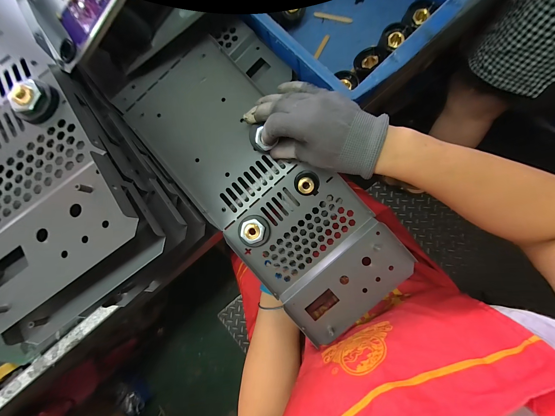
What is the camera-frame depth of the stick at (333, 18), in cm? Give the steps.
Edge pixels: (313, 14), (352, 21)
Actual span across the line of sight ≈ 5.6 cm
Span in pixels = sqrt((352 - 313)^2 + (21 - 14)^2) = 40 px
Focal length ≈ 240 px
Depth = focal length * actual span / span in pixels = 240 * 5.6 / 40 = 33.6 cm
